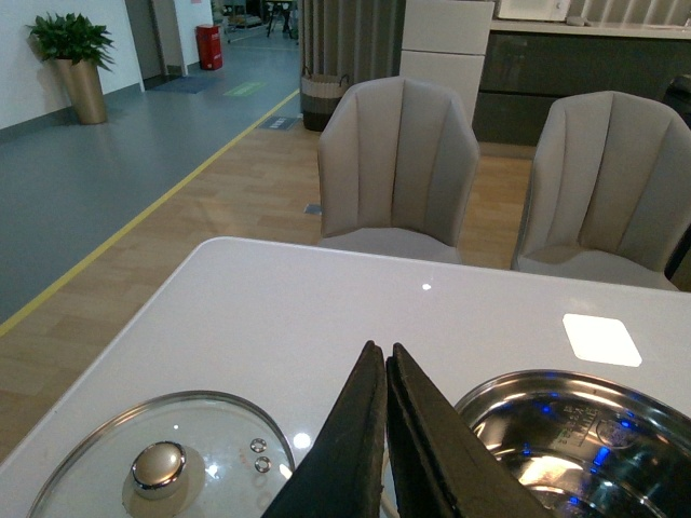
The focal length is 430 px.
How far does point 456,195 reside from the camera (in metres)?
1.301

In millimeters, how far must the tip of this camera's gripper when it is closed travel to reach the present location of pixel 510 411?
298

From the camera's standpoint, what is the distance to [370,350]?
96 millimetres

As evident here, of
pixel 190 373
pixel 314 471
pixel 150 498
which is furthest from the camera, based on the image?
pixel 190 373

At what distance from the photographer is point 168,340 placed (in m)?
0.601

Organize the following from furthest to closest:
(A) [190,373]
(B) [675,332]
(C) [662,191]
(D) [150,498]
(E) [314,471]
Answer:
(C) [662,191] > (B) [675,332] > (A) [190,373] > (D) [150,498] > (E) [314,471]

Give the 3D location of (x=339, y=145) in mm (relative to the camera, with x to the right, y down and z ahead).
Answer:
(-16, -368, 1309)

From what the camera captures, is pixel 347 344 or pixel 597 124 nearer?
pixel 347 344

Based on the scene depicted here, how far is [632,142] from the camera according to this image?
3.989 feet

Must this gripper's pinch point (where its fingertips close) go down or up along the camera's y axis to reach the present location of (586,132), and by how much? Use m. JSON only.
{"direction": "up", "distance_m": 0.404}

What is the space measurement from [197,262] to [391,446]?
724mm

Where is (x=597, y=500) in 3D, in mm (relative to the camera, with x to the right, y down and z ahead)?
(210, 194, 355)

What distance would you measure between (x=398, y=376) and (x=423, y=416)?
0.013m

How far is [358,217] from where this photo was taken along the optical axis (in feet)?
4.861

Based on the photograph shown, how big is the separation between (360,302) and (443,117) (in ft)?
2.679

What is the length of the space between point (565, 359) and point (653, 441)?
260 millimetres

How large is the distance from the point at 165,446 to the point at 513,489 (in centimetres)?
38.6

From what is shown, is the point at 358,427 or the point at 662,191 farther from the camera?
the point at 662,191

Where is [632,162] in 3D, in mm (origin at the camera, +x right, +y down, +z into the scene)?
(826, -299, 1229)

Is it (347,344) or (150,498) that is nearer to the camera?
(150,498)

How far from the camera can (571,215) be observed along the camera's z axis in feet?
4.336

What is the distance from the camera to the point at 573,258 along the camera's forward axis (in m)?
1.358

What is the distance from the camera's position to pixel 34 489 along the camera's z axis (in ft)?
1.374

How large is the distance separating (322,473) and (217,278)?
27.25 inches

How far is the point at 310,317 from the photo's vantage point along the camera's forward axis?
0.647 metres

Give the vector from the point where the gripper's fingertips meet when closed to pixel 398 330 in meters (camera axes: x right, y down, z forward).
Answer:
(0.070, 0.073, 0.527)

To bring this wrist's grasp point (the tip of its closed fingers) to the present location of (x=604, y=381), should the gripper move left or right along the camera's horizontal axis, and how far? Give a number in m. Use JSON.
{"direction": "right", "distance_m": 0.204}
